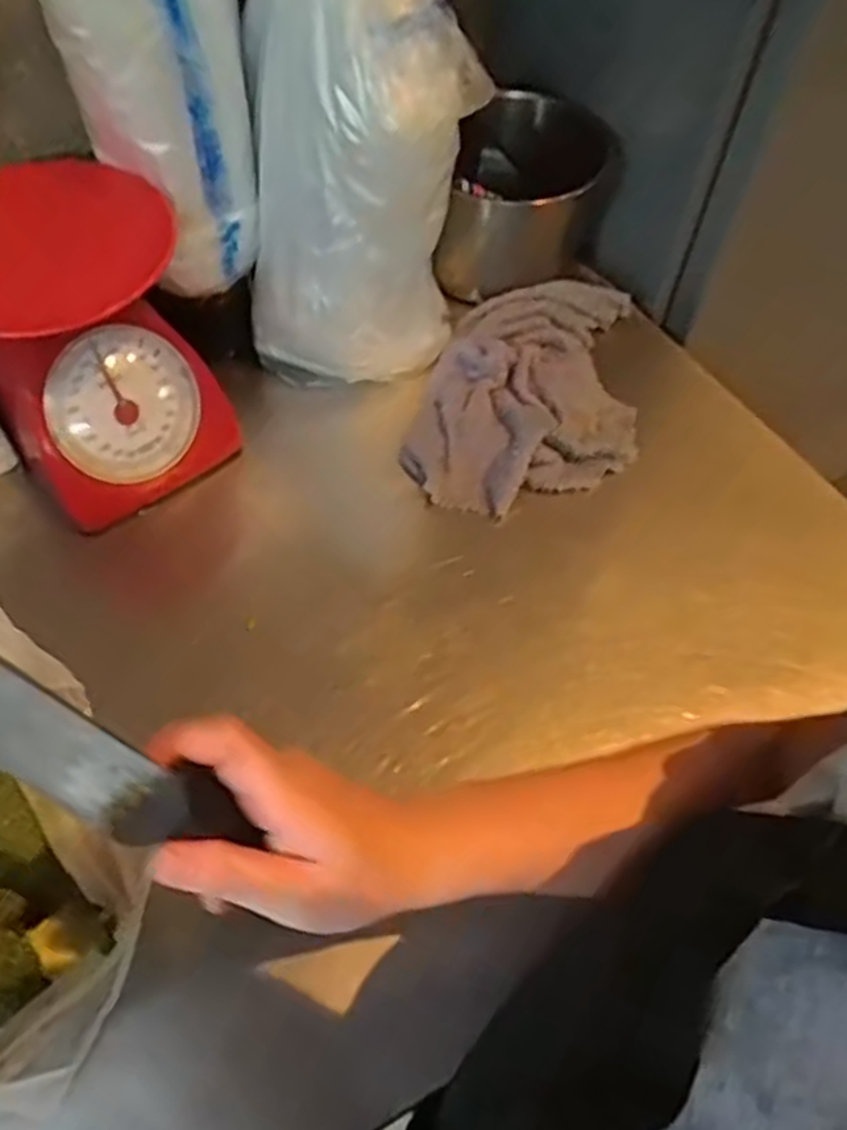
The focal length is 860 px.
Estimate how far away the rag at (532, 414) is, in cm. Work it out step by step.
Endpoints: (503, 293), (503, 518)
Real size ≈ 17.1 cm
Size in pixels = 518 − 293 = 225 px
Distance = focal length × real size ÷ size in pixels = 860 × 17.1 ÷ 225 = 65.4 cm
